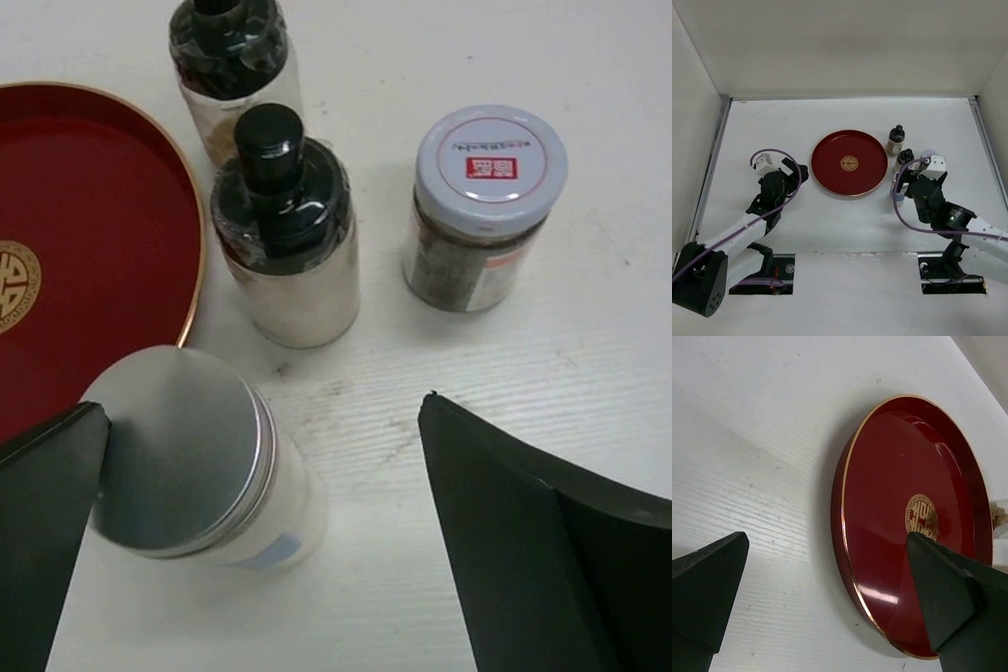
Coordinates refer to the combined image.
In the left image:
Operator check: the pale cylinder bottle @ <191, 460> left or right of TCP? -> Left
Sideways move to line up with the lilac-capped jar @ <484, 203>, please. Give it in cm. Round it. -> 9 cm right
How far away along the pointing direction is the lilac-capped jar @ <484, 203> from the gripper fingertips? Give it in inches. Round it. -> About 4 in
